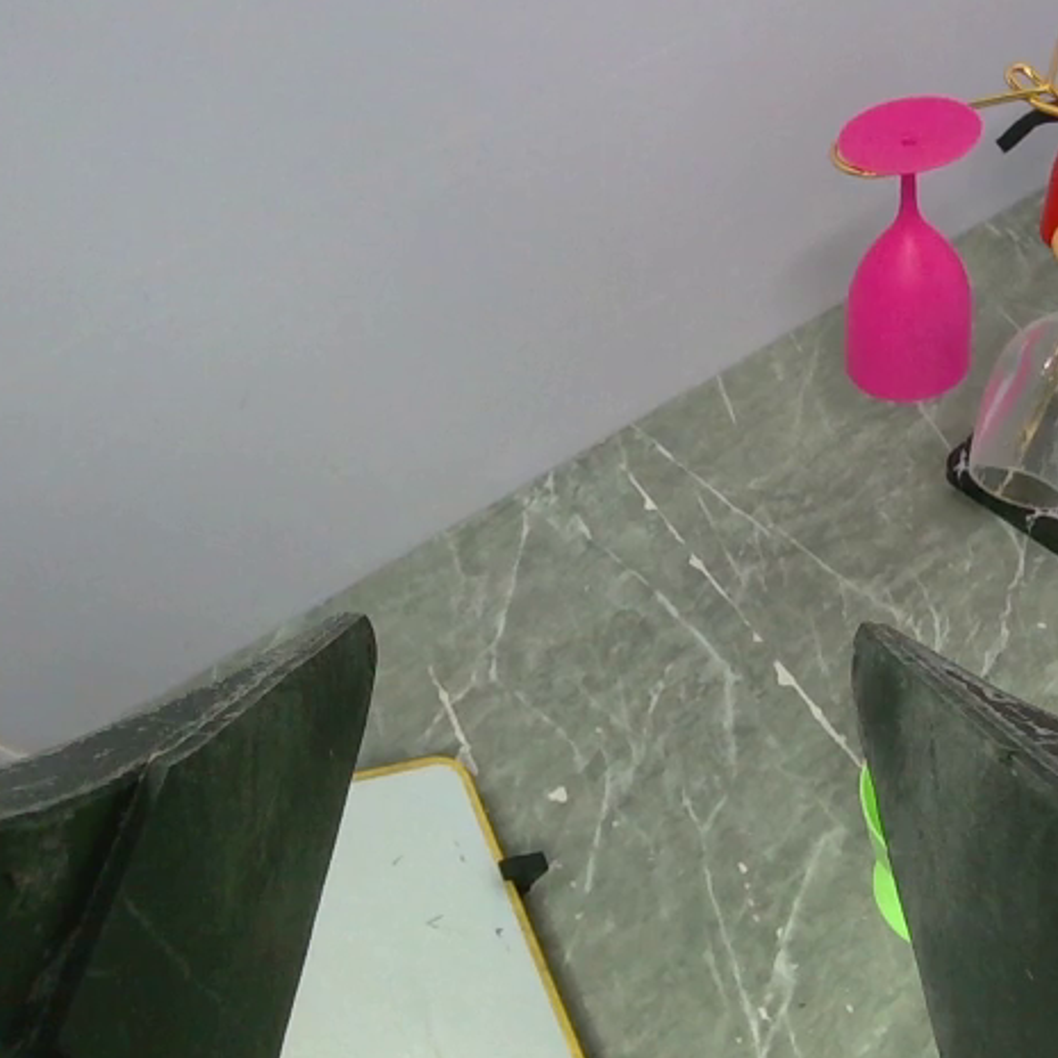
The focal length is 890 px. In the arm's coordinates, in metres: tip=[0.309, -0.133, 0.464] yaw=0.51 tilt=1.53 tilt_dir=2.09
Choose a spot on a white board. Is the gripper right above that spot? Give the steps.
White board: pixel (426, 974)
Where the gripper would land: (801, 1043)
Gap right in the image: about -0.204 m
Gap up in the image: about 0.031 m
Image right, in the arm's axes = (cos(yaw), sin(yaw)) = (cos(0.51), sin(0.51)) = (0.873, 0.488)
Image up, in the arm's axes = (-sin(yaw), cos(yaw)) = (-0.488, 0.873)
Move = gap right * image right + gap up * image up = -0.204 * (0.873, 0.488) + 0.031 * (-0.488, 0.873) = (-0.193, -0.072) m
Goal = tip + move = (0.309, -0.133) + (-0.193, -0.072) = (0.116, -0.205) m
Length of the move = sqrt((-0.193)^2 + (-0.072)^2) = 0.206 m
Lined up (within 0.02 m)? 0.206 >= 0.02, so no
